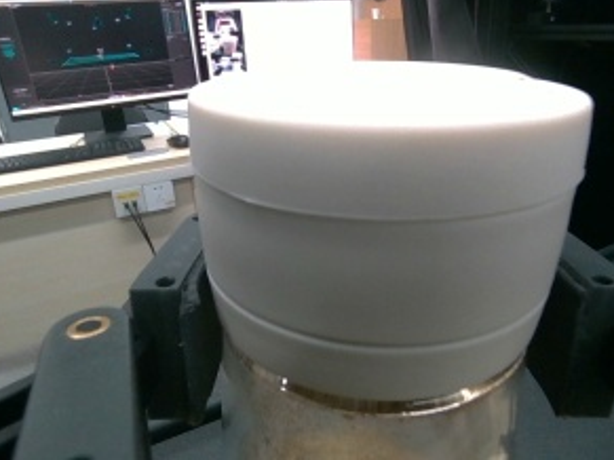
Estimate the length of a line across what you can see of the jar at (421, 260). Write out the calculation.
Physical span ≈ 5.3 cm
Opposite edges: (205, 260), (558, 260)
Apparent span = 558 - 205 = 353 px
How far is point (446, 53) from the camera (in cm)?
141.0
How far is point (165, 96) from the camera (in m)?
1.626
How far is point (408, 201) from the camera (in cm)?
5.3
